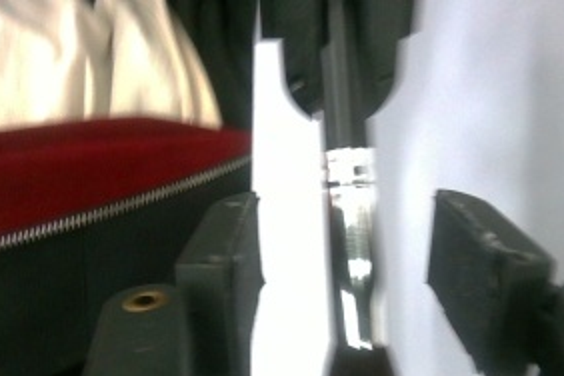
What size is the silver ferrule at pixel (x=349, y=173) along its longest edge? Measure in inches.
1.7 inches.
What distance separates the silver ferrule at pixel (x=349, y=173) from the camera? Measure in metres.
0.094 metres.
